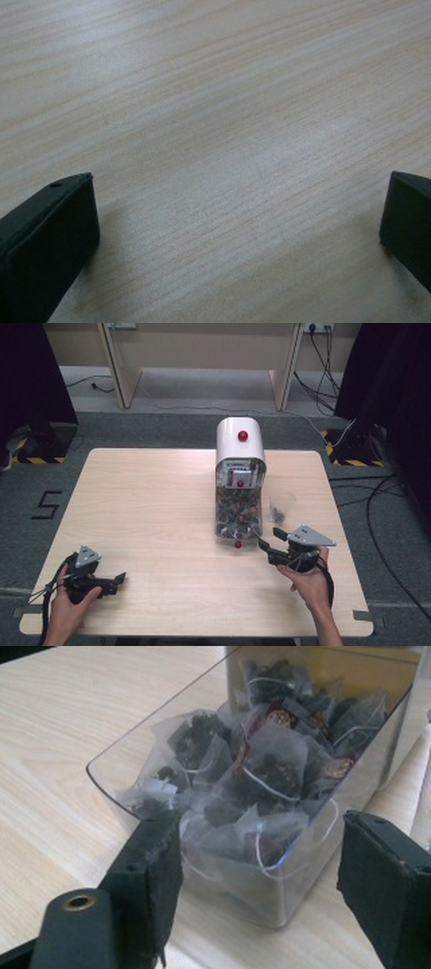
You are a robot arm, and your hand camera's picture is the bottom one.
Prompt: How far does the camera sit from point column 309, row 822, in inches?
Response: About 5.8 in.

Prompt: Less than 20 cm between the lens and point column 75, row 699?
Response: No

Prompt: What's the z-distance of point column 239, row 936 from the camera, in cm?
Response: 18.0 cm.

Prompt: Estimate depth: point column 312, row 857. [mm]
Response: Roughly 167 mm from the viewpoint.

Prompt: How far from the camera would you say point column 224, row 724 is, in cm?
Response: 22.1 cm from the camera.

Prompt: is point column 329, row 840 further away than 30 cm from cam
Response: No

